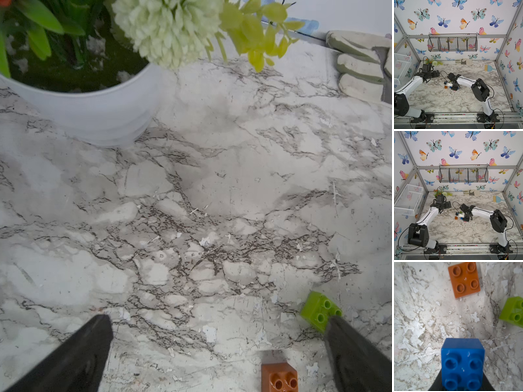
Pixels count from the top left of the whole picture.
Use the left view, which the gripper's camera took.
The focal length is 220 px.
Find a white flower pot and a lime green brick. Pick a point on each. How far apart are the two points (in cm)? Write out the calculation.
White flower pot: pixel (87, 108), depth ≈ 14.7 cm
Lime green brick: pixel (318, 309), depth ≈ 24.2 cm
Gap across the image ≈ 26.2 cm
Depth gap = 24.2 − 14.7 = 9.5 cm
Total distance = √(gap across the image² + depth gap²) = √(26.2² + 9.5²) = 27.9 cm
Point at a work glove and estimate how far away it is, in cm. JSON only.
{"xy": [390, 74], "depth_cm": 35.5}
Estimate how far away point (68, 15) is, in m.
0.12
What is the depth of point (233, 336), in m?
0.23
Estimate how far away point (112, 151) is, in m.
0.25
